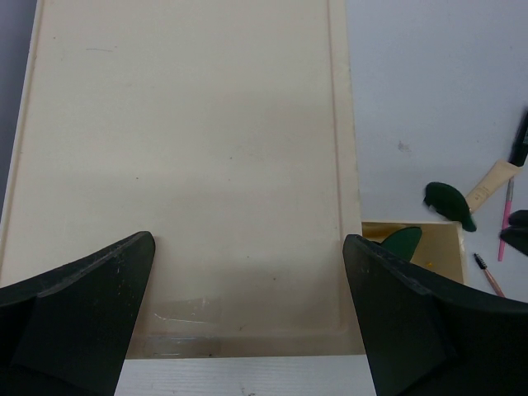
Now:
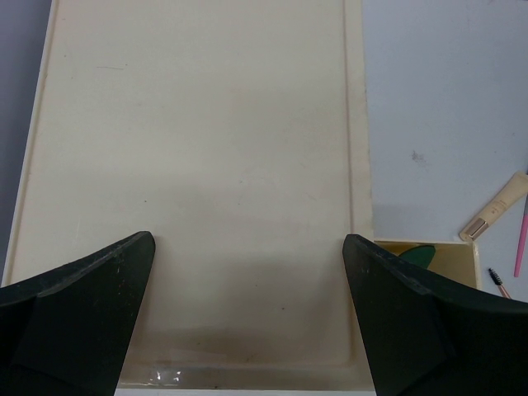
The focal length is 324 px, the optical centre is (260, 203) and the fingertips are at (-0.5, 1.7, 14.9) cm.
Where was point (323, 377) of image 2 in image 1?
[315, 342]
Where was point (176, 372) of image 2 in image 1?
[170, 341]
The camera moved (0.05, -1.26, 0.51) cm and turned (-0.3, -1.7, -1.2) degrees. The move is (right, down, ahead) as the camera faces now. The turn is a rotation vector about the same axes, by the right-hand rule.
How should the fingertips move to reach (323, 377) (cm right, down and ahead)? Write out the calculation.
Same point in image 1: (315, 342)
Lens distortion: small
Without the rotation = (315, 342) rotated by (0.3, 1.7, 1.2) degrees = (322, 342)
Shift in y = 342 - 377 = -35 px
Pixels from centre = 342 - 203 = 139 px
Depth = (focal length * move down - pixels from centre * move ahead) / shift = (324 * (-1.26) - 139 * 0.51) / (-35) = (-408.24 - 70.89) / (-35) = -479.13 / (-35) = 13.7 cm
Right of the camera = (x - centre x) * depth / focal length = (323 - 260) * 13.7 / 324 = 2.7 cm
Down from the camera = (y - centre y) * depth / focal length = (377 - 203) * 13.7 / 324 = 7.4 cm
Offset = (right, down, depth) - fingertips = (2.7, 7.4, 13.7) - (-0.5, 1.7, 14.9) = (3.2, 5.7, -1.2) cm
Would closing now pinch that exact spot? no
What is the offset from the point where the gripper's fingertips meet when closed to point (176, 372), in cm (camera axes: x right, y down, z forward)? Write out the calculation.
Same point in image 1: (170, 341)
Lens distortion: small
Without the rotation = (170, 341) rotated by (0.3, 1.7, 1.2) degrees = (178, 336)
Shift in y = 336 - 372 = -36 px
Pixels from centre = 336 - 203 = 133 px
Depth = (focal length * move down - pixels from centre * move ahead) / shift = (324 * (-1.26) - 133 * 0.51) / (-36) = (-408.24 - 67.83) / (-36) = -476.07 / (-36) = 13.2 cm
Right of the camera = (x - centre x) * depth / focal length = (176 - 260) * 13.2 / 324 = -3.4 cm
Down from the camera = (y - centre y) * depth / focal length = (372 - 203) * 13.2 / 324 = 6.9 cm
Offset = (right, down, depth) - fingertips = (-3.4, 6.9, 13.2) - (-0.5, 1.7, 14.9) = (-2.9, 5.2, -1.7) cm
Would closing now pinch that exact spot? no
